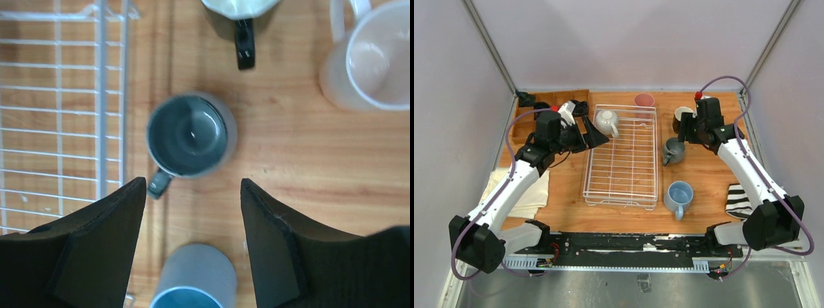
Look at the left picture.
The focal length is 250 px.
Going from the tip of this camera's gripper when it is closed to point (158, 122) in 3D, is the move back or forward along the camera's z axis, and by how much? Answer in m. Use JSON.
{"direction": "forward", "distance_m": 0.106}

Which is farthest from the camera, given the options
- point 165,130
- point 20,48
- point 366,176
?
point 20,48

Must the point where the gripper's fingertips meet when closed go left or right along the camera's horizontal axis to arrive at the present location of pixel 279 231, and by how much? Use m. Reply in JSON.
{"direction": "right", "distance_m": 0.030}

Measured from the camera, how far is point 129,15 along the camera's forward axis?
0.318 meters

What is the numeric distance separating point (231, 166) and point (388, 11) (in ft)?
0.706

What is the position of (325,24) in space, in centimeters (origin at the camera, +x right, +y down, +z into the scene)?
(14.3, -15.0, 28.9)

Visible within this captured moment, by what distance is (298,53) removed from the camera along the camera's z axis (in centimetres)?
29.7

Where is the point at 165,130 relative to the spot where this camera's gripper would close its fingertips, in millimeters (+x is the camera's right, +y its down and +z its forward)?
(-35, -44, 132)

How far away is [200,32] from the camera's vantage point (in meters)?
0.310

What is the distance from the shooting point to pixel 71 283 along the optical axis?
6.7 cm

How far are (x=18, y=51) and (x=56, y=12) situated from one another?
78mm

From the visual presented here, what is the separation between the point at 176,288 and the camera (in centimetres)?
26.0

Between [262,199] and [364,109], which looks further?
[364,109]

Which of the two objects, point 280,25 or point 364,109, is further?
point 280,25

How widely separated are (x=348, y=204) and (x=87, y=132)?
1.171ft

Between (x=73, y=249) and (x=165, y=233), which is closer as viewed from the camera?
(x=73, y=249)

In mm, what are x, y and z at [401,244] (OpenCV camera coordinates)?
(27, 13, 34)

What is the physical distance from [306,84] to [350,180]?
130 millimetres

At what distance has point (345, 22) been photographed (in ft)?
0.936

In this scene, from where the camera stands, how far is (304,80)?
11.80 inches

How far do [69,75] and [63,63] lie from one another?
1.8cm

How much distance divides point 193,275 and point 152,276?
113mm

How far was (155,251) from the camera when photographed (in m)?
0.353

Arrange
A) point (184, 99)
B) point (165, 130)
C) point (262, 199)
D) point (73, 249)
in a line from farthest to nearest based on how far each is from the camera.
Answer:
point (165, 130) → point (184, 99) → point (262, 199) → point (73, 249)

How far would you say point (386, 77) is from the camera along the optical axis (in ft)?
0.943

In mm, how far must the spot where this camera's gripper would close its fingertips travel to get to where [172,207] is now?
204

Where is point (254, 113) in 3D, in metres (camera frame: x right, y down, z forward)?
(0.064, -0.048, 0.313)
